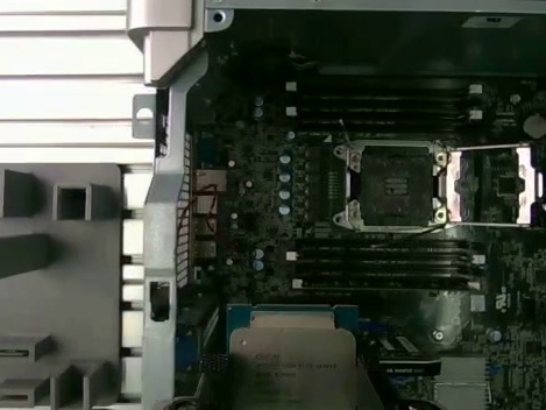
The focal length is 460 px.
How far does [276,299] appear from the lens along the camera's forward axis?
37.6 centimetres

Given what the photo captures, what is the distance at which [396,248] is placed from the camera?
381 millimetres

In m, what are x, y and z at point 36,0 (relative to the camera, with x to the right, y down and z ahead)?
(-0.212, -0.183, 0.403)

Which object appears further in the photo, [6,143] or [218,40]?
[6,143]

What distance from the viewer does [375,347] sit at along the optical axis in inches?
13.02

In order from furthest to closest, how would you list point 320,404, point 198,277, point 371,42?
point 198,277 → point 371,42 → point 320,404

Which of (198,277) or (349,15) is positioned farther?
(198,277)

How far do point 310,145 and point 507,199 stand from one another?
0.169 meters

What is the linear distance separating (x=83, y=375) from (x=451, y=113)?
37.2 cm

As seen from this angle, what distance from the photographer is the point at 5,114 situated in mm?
402

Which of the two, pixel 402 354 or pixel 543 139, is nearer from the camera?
pixel 402 354

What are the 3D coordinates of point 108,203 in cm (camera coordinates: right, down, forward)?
(-14.1, -0.2, 39.4)

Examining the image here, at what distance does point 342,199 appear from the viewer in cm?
38.0

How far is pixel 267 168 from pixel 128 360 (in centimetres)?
20.5

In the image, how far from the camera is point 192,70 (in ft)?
0.809

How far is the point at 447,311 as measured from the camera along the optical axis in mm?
382

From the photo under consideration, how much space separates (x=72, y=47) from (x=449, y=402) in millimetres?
440

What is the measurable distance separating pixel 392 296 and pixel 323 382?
24.2 cm

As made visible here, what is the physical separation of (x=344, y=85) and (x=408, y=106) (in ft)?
0.182

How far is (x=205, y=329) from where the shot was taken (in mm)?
298

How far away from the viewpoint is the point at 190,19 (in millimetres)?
231

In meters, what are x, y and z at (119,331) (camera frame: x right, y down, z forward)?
(-0.132, 0.108, 0.396)

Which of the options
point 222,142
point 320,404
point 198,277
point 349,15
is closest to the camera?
point 320,404
